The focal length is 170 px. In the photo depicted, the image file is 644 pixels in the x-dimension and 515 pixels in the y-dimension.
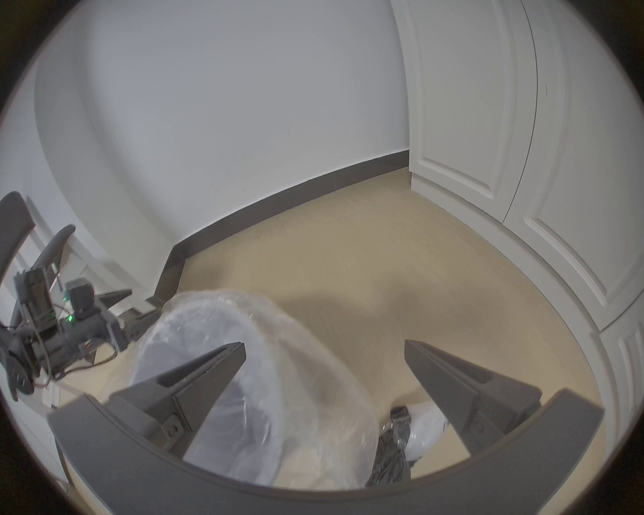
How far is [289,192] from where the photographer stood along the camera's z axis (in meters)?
0.708

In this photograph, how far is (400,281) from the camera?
0.405 meters

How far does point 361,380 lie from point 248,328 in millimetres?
258

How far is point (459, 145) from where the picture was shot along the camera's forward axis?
0.350 m

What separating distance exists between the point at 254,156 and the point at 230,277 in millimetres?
448

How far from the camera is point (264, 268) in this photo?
544mm

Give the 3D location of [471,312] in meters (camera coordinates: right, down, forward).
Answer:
(0.332, 0.121, 0.303)

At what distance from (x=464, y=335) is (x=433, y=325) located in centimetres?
7.2

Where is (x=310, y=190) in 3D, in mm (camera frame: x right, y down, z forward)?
(-51, -298, 736)

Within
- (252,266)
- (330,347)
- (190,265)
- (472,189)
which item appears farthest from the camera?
(190,265)

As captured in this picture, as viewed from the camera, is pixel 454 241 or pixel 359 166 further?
pixel 359 166

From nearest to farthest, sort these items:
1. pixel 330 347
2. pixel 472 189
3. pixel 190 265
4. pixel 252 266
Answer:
1. pixel 330 347
2. pixel 472 189
3. pixel 252 266
4. pixel 190 265

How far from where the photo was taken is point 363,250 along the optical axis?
1.639 ft

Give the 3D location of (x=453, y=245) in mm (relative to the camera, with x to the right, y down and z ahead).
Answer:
(383, -37, 431)

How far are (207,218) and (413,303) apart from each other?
79.3cm

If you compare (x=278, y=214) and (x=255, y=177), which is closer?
(x=255, y=177)

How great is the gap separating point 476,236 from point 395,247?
0.274 m

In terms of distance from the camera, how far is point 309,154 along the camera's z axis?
24.80 inches

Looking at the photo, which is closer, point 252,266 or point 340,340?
point 340,340

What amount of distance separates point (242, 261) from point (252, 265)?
0.064 metres

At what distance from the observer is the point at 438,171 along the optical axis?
467 mm

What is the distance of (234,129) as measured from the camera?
18.69 inches

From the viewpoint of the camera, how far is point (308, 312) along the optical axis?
409mm
